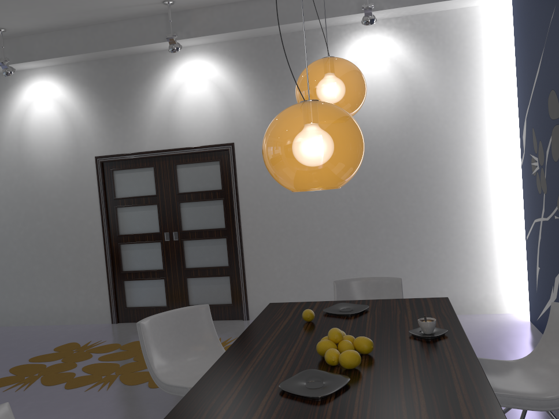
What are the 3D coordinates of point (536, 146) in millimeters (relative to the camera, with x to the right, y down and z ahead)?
(2223, -546, 4423)

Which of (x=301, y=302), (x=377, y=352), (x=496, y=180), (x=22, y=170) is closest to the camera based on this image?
(x=377, y=352)

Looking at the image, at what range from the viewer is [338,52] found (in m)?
5.55

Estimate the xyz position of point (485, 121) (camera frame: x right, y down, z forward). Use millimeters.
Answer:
(2127, -908, 5282)

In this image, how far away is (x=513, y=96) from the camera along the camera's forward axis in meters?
5.21

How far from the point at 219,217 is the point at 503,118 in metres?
3.26

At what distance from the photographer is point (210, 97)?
5877 mm

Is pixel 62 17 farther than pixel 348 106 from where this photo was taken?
Yes

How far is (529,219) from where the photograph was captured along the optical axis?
189 inches

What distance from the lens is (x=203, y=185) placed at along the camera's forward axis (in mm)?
6006

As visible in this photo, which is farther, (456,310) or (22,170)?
(22,170)

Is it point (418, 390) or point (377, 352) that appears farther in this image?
point (377, 352)

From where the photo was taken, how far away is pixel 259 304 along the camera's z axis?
5.92m

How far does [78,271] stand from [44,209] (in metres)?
0.89

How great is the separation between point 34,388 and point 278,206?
2.96 meters

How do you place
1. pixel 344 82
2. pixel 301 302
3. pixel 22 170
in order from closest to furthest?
pixel 344 82 → pixel 301 302 → pixel 22 170

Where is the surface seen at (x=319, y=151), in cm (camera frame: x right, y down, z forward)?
(13, -18, 162)

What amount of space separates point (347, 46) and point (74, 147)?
11.4 ft

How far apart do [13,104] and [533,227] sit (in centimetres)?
609

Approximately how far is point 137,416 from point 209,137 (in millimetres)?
3248

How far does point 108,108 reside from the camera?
6.15 m

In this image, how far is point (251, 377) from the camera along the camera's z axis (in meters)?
2.08

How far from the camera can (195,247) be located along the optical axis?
20.0 feet
